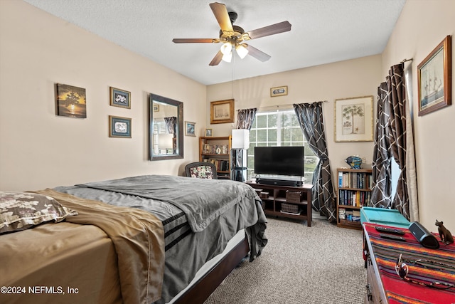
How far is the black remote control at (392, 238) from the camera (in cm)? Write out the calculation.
Edge pixels: (379, 235), (405, 239)
Actual size parallel to the image plane: about 14.3 cm
Size in the image = sqrt((405 - 379)^2 + (239 - 235)^2) = 26 px
Focal length: about 210 px
Distance from the camera = focal length * actual size / size in the image = 210 * 14.3 / 26 = 115.5 cm
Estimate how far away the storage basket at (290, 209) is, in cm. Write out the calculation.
Edge pixels: (281, 207), (299, 210)
Actual size parallel to the image plane: about 31.9 cm
Size in the image = sqrt((299 - 281)^2 + (210 - 207)^2) = 18 px
Distance from the camera = focal length * actual size / size in the image = 210 * 31.9 / 18 = 372.2 cm
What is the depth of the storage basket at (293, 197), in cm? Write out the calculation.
Edge pixels: (285, 196), (301, 196)
Actual size parallel to the image plane: about 27.2 cm
Size in the image = 301 - 285 = 16 px
Distance from the camera = focal length * actual size / size in the image = 210 * 27.2 / 16 = 357.0 cm
